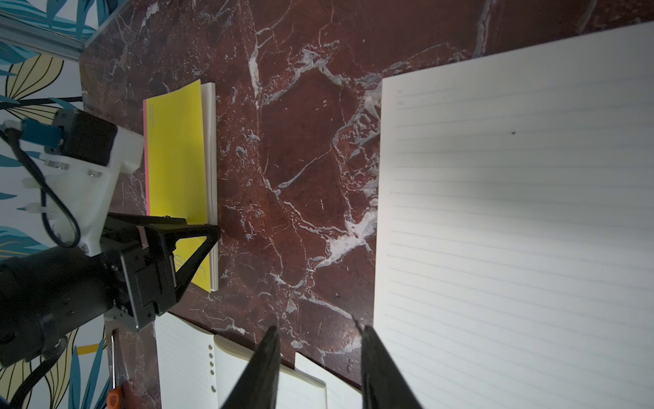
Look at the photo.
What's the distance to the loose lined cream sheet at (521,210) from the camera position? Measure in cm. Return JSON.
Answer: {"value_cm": 13.1}
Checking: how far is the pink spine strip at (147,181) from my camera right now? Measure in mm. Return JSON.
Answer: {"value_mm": 342}
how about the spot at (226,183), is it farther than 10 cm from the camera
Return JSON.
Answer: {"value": true}
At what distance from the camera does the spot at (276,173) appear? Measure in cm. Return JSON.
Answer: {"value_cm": 21.7}
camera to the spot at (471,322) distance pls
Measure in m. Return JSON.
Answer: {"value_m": 0.147}
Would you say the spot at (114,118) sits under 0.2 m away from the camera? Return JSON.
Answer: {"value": false}
